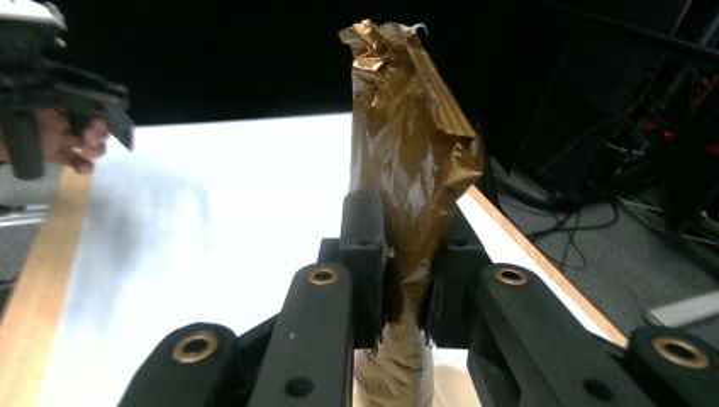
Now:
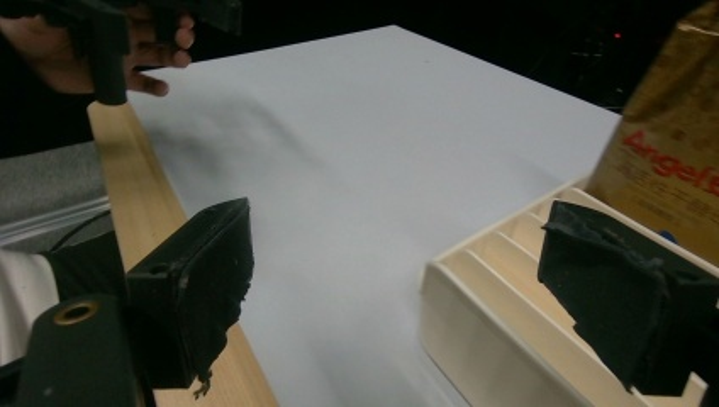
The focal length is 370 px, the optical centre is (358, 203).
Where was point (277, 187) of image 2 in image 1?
[160, 290]
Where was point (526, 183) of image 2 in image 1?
hidden
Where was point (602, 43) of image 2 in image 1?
[647, 140]
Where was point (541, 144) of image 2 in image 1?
hidden
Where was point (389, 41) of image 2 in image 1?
hidden
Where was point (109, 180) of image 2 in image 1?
[39, 243]
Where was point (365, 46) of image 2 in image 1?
[342, 134]
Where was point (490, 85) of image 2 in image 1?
hidden
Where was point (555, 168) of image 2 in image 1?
hidden
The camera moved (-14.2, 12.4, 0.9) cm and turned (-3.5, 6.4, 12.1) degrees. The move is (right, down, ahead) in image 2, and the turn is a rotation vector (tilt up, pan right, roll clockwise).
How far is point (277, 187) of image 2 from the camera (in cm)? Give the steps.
In image 1: (160, 290)
Lens distortion: small
Without the rotation = (160, 290) rotated by (3.5, -6.4, -12.1) degrees = (130, 317)
Disparity in x = 130 - 277 = -147 px
Pixels from centre = 130 - 358 = -228 px
Depth = (focal length × move right - pixels from centre × move ahead) / disparity = (370 × (-14.2) - (-228) × 0.9) / (-147) = (-5254 - (-205.2)) / (-147) = -5048.8 / (-147) = 34.3 cm
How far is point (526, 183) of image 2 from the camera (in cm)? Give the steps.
In image 1: hidden, so can't triangulate
Estimated depth ≈ 34.8 cm
